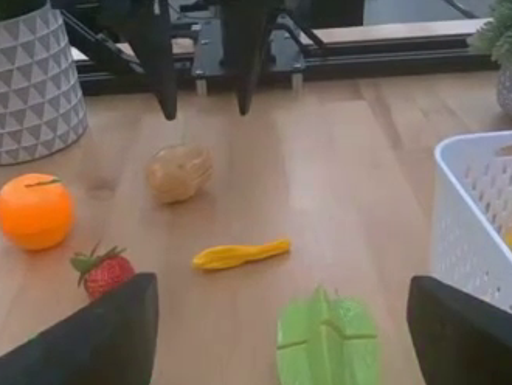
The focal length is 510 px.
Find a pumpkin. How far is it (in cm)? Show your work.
Location: (179, 171)
Edge pixels: (146, 173), (210, 173)
Size in the image = 210 − 146 = 64 px
Physical size ≈ 4.9 cm
Depth = focal length × physical size / size in the image = 510 × 4.9 / 64 = 39.0 cm
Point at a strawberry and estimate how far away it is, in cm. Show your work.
Location: (106, 270)
Edge pixels: (79, 279), (123, 257)
Size in the image = √((123 − 79)² + (279 − 257)²) = 49 px
Physical size ≈ 3.0 cm
Depth = focal length × physical size / size in the image = 510 × 3.0 / 49 = 31.2 cm
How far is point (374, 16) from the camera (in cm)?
331.5
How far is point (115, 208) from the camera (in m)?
0.401
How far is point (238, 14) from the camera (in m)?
0.316
